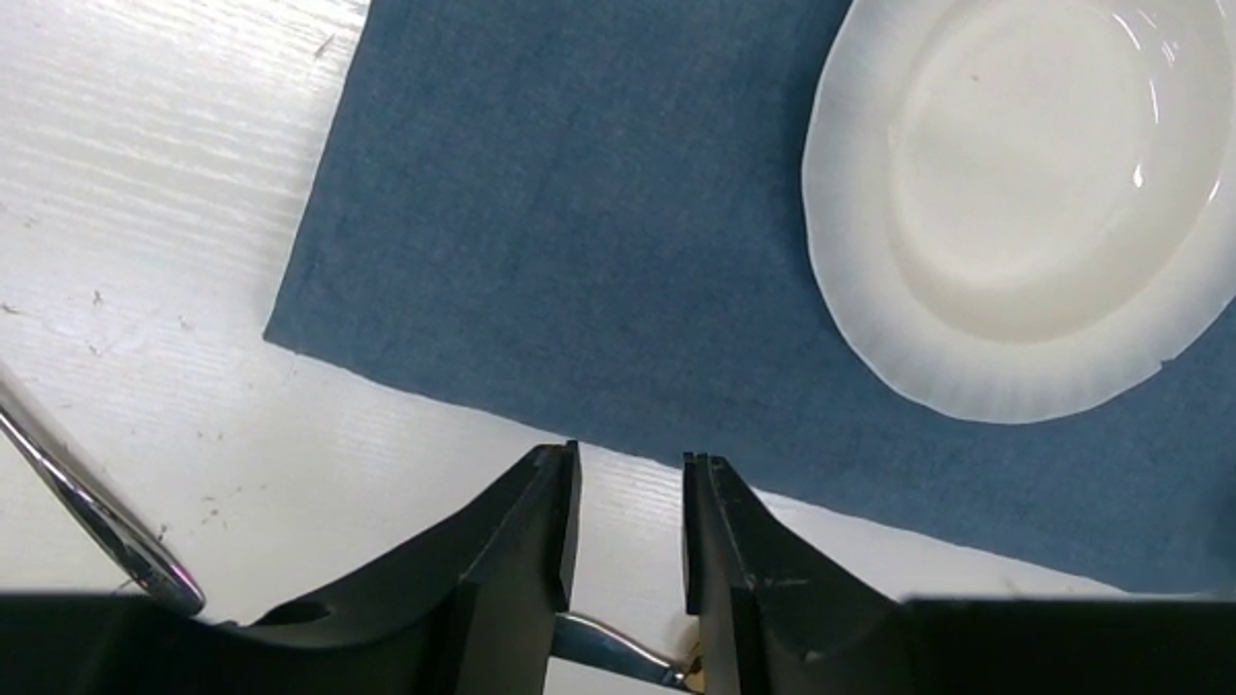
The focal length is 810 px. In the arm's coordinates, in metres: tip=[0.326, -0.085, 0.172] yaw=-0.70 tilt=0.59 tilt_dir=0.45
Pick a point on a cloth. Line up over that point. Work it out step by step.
Cloth: pixel (550, 237)
Going straight down, the gripper lands at: (529, 281)
Error right in the image ≈ 0.008 m
Error up in the image ≈ 0.016 m
Image right, in the arm's axes = (cos(yaw), sin(yaw)) = (cos(-0.70), sin(-0.70)) = (0.765, -0.644)
Image up, in the arm's axes = (-sin(yaw), cos(yaw)) = (0.644, 0.765)
Move = error right × image right + error up × image up = 0.008 × (0.765, -0.644) + 0.016 × (0.644, 0.765) = (0.016, 0.007) m
Goal = tip + move = (0.326, -0.085) + (0.016, 0.007) = (0.342, -0.078) m
Distance to move = √(0.016² + 0.007²) = 0.017 m
Lined up already (within 0.02 m)? 0.017 < 0.02, so yes
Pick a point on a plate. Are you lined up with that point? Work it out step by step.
Plate: pixel (1058, 149)
Going straight down, the gripper lands at: (529, 281)
Error right in the image ≈ 0.205 m
Error up in the image ≈ 0.043 m
Image right, in the arm's axes = (cos(yaw), sin(yaw)) = (cos(-0.70), sin(-0.70)) = (0.765, -0.644)
Image up, in the arm's axes = (-sin(yaw), cos(yaw)) = (0.644, 0.765)
Move = error right × image right + error up × image up = 0.205 × (0.765, -0.644) + 0.043 × (0.644, 0.765) = (0.185, -0.099) m
Goal = tip + move = (0.326, -0.085) + (0.185, -0.099) = (0.511, -0.184) m
Distance to move = √(0.185² + (-0.099)²) = 0.210 m
Lined up (within 0.02 m)? 0.210 ≥ 0.02, so no
